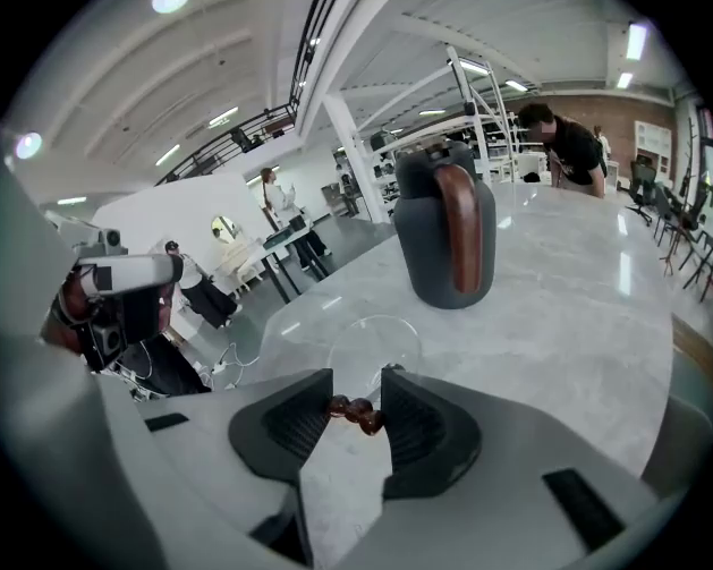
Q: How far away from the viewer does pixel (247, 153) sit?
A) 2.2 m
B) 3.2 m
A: B
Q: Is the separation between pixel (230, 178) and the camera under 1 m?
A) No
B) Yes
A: A
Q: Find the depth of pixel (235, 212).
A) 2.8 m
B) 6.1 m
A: A
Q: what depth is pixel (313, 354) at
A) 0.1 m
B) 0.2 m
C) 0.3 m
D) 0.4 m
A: C
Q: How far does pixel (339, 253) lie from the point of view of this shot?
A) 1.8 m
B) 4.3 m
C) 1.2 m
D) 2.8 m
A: D
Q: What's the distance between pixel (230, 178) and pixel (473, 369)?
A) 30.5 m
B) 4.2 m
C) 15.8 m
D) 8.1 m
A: B
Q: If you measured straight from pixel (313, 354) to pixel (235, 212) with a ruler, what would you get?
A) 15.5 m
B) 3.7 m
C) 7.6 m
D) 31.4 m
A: B
